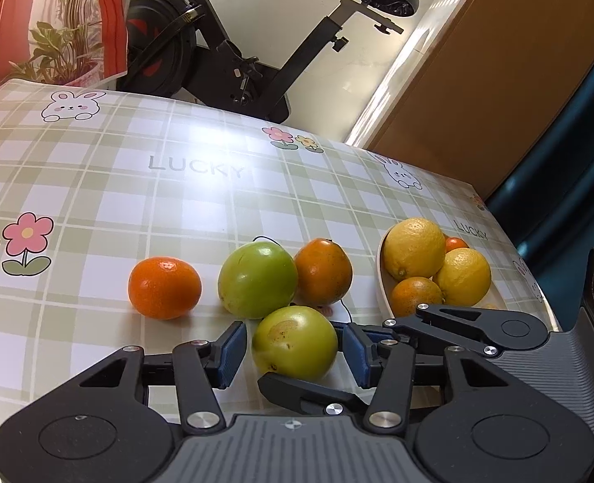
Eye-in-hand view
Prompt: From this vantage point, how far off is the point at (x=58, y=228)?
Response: 16.5 cm.

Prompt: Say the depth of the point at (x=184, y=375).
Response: 7.8 cm.

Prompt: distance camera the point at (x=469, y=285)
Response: 24.0 cm.

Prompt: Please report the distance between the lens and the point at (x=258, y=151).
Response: 32.4 cm.

